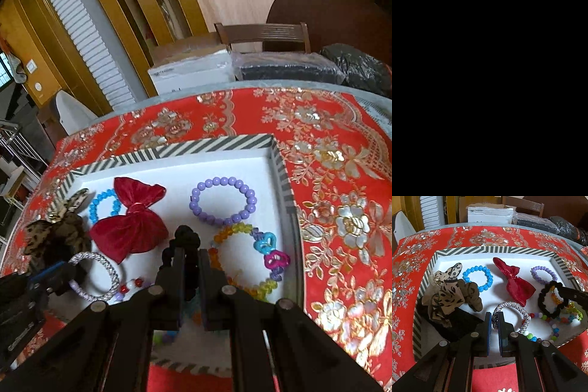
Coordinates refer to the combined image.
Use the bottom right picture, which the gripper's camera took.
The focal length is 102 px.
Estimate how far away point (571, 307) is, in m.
0.179
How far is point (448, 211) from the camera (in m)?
0.650
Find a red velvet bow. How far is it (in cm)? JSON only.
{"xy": [514, 283], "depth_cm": 16.1}
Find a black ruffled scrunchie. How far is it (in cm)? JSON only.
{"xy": [552, 300], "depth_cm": 19.4}
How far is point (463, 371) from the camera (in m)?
0.042
